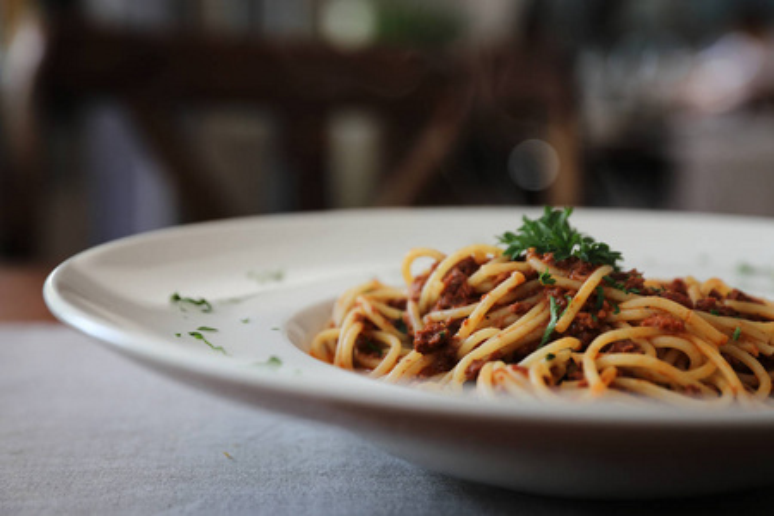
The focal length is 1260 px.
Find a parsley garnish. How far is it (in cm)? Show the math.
Pixel: (558, 239)
Endpoints: (501, 236), (620, 253)
Size in pixels = √((620 − 501)² + (253 − 236)²) = 120 px
Real size ≈ 3.8 cm
Distance = focal length × real size ÷ size in pixels = 1260 × 3.8 ÷ 120 = 39.9 cm
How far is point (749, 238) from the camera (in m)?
0.502
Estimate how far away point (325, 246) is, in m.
0.503
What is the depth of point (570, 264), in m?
0.393
